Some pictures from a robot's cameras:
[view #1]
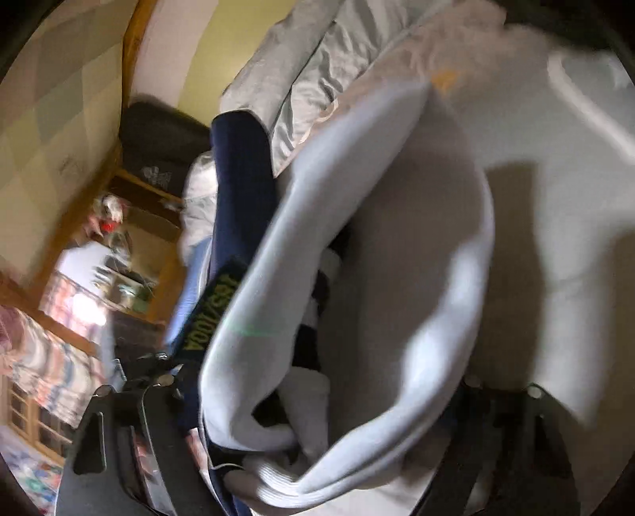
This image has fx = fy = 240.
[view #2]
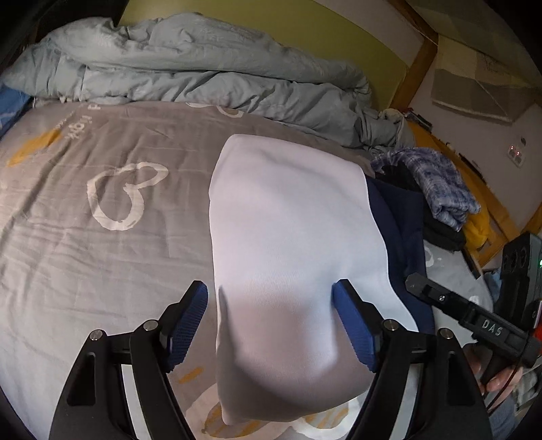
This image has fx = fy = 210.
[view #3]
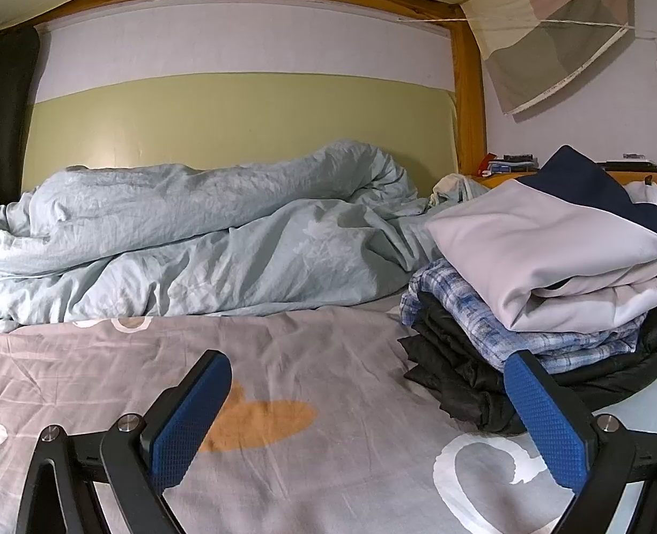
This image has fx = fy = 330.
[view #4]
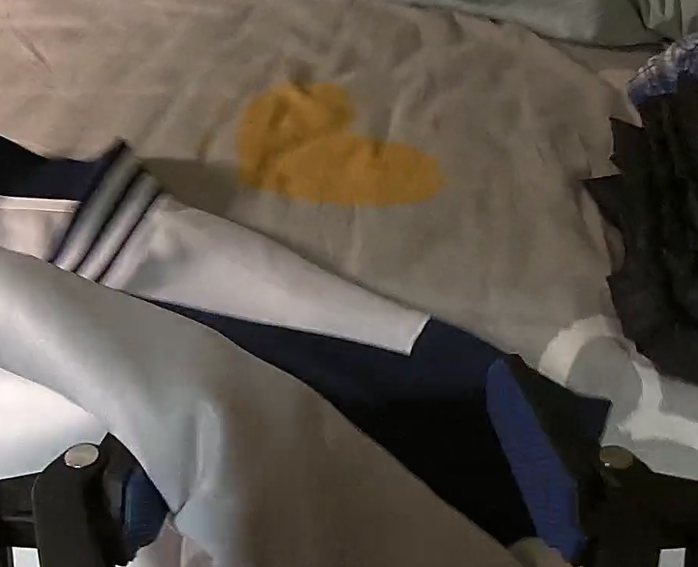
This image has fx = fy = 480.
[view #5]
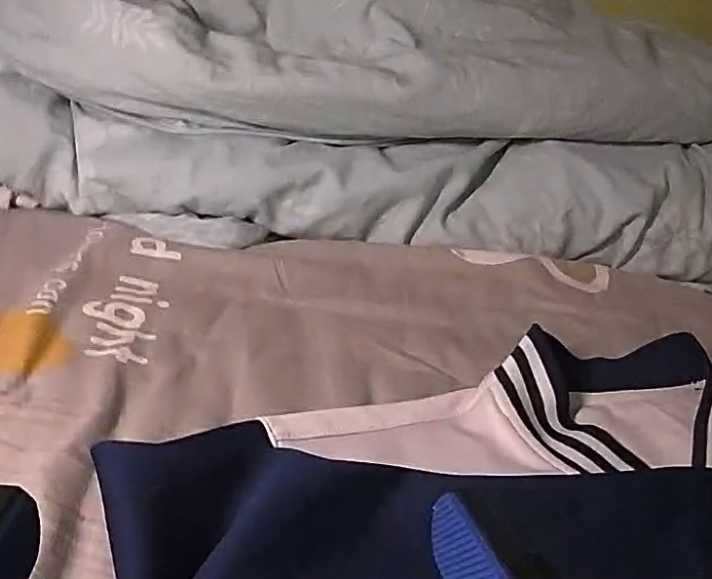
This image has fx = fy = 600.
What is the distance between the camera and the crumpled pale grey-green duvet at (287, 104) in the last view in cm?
It's 46.3 cm away.
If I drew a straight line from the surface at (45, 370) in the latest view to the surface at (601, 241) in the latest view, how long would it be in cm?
Approximately 45.0 cm.
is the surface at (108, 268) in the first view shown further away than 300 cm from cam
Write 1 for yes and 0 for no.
0
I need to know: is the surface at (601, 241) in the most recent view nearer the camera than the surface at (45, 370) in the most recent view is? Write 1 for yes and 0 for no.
0
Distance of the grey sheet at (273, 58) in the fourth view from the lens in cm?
34.3 cm.
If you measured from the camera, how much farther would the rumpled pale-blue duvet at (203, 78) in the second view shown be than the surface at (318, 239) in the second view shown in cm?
The rumpled pale-blue duvet at (203, 78) in the second view shown sits 26.9 cm further back.
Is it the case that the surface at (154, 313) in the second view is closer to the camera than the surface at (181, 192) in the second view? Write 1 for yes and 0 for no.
1
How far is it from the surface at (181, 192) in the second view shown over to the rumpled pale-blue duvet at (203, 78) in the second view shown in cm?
approx 37.3 cm
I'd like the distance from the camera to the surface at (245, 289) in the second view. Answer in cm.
The depth is 11.4 cm.
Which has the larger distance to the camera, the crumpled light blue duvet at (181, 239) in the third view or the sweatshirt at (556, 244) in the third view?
The crumpled light blue duvet, I'd say.
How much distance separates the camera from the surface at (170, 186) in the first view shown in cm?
Depth: 115.9 cm.
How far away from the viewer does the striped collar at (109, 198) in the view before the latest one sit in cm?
Roughly 22.3 cm.
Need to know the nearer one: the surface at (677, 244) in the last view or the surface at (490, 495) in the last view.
The nearer one is the surface at (490, 495) in the last view.
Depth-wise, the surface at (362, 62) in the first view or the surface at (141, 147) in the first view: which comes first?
The surface at (362, 62) in the first view is nearer.
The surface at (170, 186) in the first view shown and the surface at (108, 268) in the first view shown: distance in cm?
118.0 cm
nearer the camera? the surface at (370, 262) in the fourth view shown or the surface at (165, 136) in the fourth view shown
the surface at (370, 262) in the fourth view shown
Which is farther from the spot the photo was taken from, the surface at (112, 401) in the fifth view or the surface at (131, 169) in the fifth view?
It would be the surface at (131, 169) in the fifth view.
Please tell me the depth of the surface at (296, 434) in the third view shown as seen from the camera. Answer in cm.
Somewhere near 24.4 cm.
